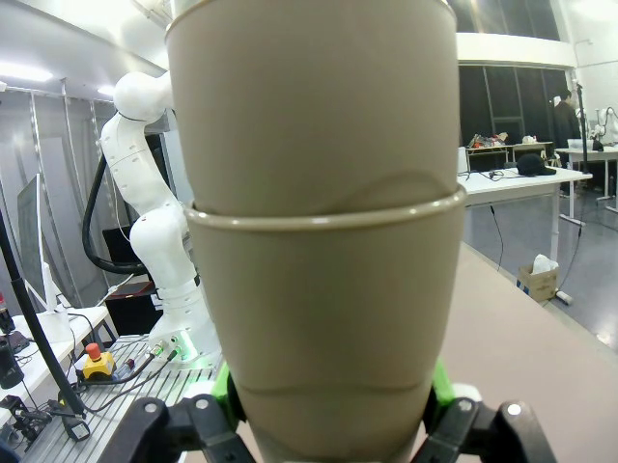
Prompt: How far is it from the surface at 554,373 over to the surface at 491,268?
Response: 39.5 cm.

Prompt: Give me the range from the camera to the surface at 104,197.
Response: 409.7 cm.

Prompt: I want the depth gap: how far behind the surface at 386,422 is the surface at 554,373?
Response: 28.1 cm.

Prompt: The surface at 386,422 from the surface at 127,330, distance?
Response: 259.3 cm.

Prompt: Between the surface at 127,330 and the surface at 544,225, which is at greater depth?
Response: The surface at 544,225.

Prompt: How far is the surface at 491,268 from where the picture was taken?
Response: 73.9 cm.

